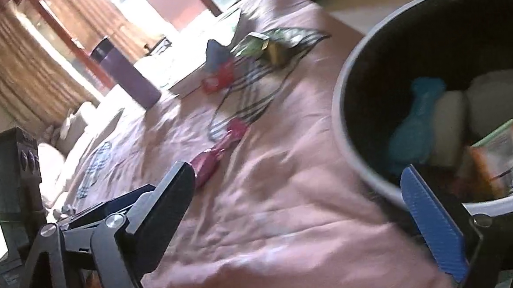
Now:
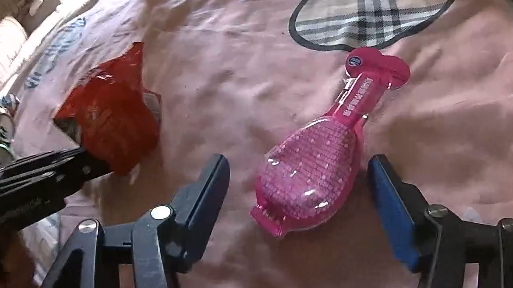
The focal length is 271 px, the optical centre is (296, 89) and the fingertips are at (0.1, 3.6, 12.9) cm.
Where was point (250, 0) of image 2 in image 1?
[194, 116]
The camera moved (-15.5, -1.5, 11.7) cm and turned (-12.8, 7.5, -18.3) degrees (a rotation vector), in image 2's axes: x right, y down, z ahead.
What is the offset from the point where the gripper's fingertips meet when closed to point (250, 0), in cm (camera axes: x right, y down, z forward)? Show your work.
Same point in image 1: (194, 116)
Lens distortion: too large to triangulate
Depth ~ 24.7 cm
Right of the camera ~ -4.3 cm
Down from the camera ~ -8.6 cm
Offset = (right, down, depth) - fingertips = (-4.3, -8.6, 24.7) - (0.1, 3.6, 12.9) = (-4.4, -12.2, 11.8) cm
Would closing now pinch that exact spot? no
